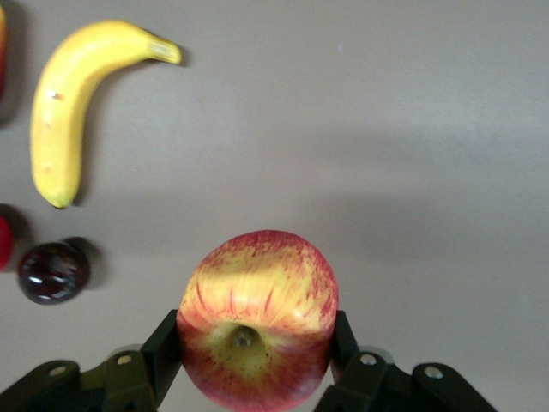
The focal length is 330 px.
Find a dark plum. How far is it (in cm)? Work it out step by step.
Position in the image: (52, 271)
Opposite edges: (48, 243), (60, 302)
Apparent size = √((60 - 48)² + (302 - 243)²) = 60 px
Real size ≈ 5.8 cm
Depth = focal length · real size / apparent size = 330 · 5.8 / 60 = 31.9 cm
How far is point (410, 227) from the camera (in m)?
0.348
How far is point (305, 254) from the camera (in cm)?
13.8
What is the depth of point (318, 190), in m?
0.338
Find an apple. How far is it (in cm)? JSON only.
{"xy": [257, 318], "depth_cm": 11.8}
